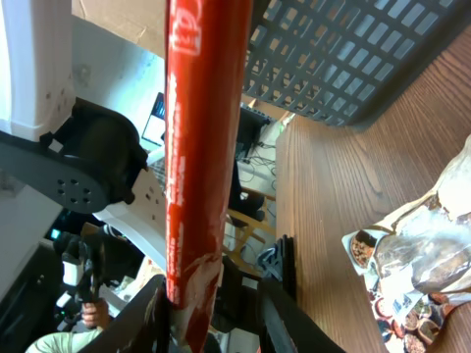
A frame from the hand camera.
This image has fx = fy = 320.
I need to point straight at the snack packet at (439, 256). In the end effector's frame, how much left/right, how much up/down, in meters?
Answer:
Move the gripper 0.19 meters to the right and 0.11 meters down.
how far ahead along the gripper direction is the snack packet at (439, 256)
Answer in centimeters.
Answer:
About 15 centimeters.
